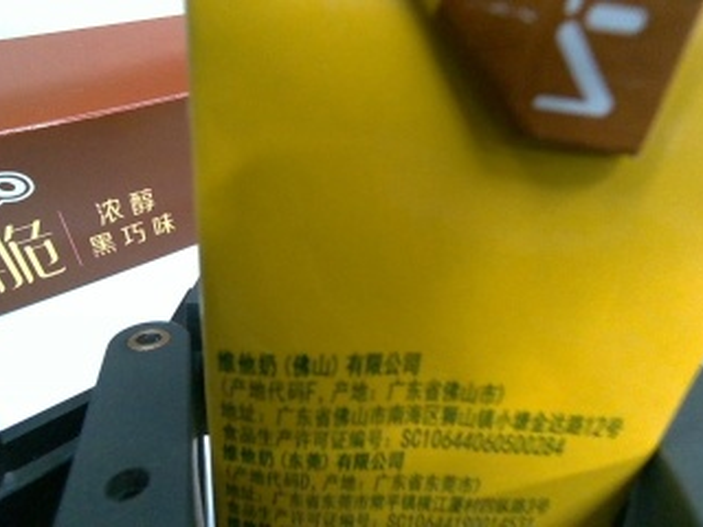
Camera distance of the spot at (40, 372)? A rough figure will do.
Roughly 12 centimetres from the viewpoint.

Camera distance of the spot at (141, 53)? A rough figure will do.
Roughly 13 centimetres from the viewpoint.

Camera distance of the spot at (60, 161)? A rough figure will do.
Roughly 11 centimetres from the viewpoint.

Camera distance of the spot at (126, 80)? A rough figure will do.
Roughly 12 centimetres from the viewpoint.

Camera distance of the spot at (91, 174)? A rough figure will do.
Roughly 12 centimetres from the viewpoint.

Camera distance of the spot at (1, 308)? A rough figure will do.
Roughly 13 centimetres from the viewpoint.

